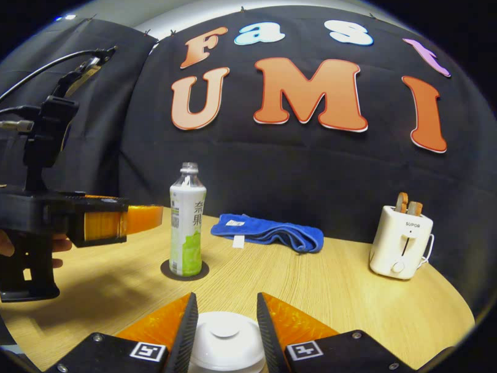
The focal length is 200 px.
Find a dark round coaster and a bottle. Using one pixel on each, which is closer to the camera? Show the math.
Dark round coaster: at (169, 274), depth ≈ 32.6 cm
Bottle: at (188, 191), depth ≈ 29.1 cm
Compare the depths: 29.1 < 32.6
Answer: bottle
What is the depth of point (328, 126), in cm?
45.2
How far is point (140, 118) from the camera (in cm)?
81.7
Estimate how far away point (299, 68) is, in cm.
43.0
